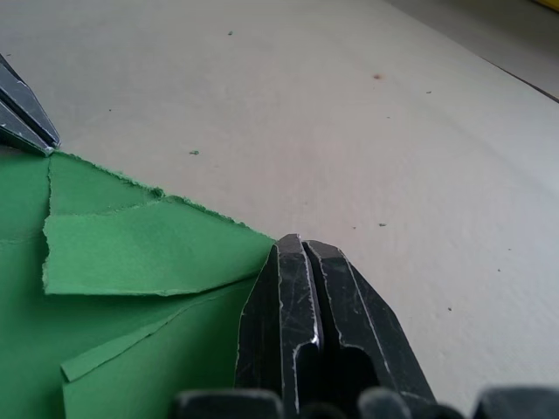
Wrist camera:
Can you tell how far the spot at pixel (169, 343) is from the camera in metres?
0.085
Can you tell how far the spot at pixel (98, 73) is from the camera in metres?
0.148
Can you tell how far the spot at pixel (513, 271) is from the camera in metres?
0.107
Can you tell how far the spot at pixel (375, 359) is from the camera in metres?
0.056
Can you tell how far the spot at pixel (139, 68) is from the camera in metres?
0.153
